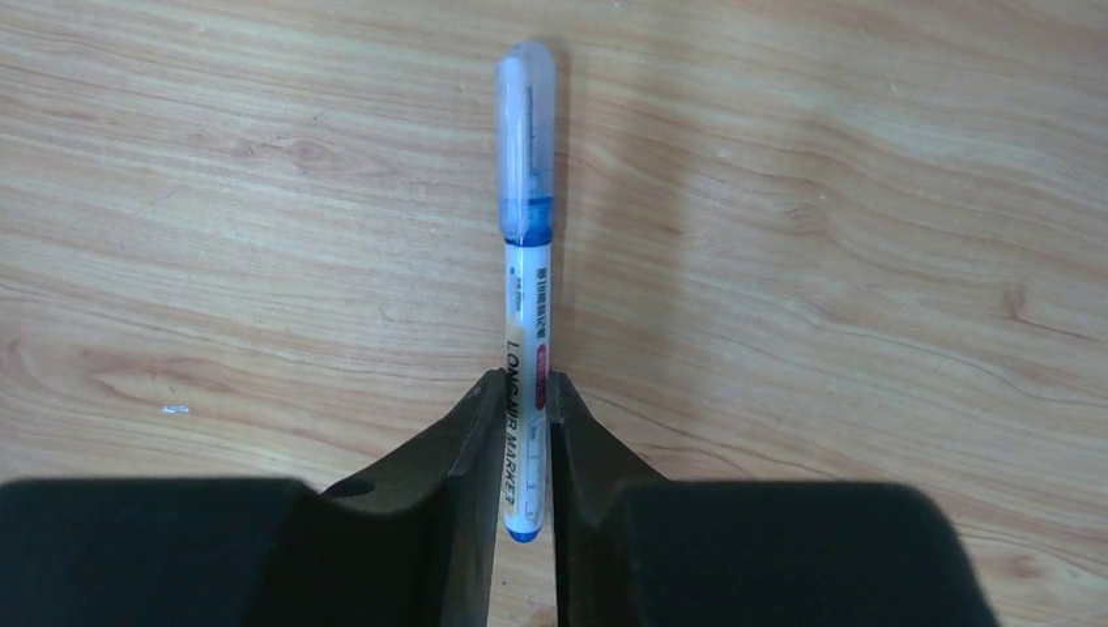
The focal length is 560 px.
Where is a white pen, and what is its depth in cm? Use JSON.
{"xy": [524, 72], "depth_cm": 12.2}
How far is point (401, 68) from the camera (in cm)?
12.9
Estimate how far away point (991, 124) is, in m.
0.12
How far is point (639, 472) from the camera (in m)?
0.08
